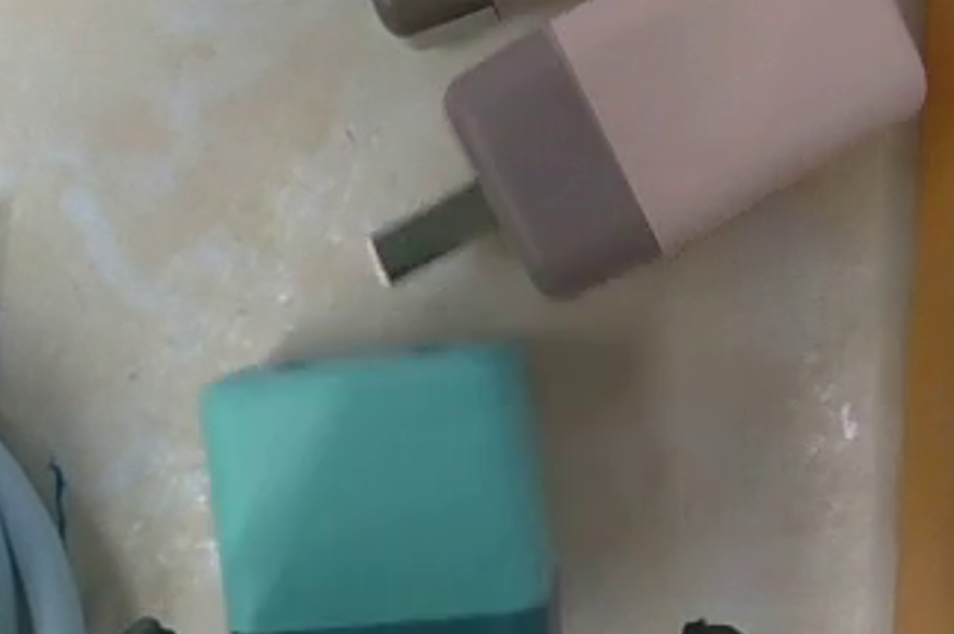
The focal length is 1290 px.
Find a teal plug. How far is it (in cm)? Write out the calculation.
Pixel: (389, 570)
Endpoints: (227, 600), (553, 555)
Size in pixels = √((553 - 227)² + (600 - 555)²) = 329 px
Real size ≈ 4.1 cm
Depth = focal length · real size / size in pixels = 1290 · 4.1 / 329 = 16.1 cm
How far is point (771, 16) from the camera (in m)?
0.129
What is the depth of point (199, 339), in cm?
18.4
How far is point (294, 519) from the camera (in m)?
0.156
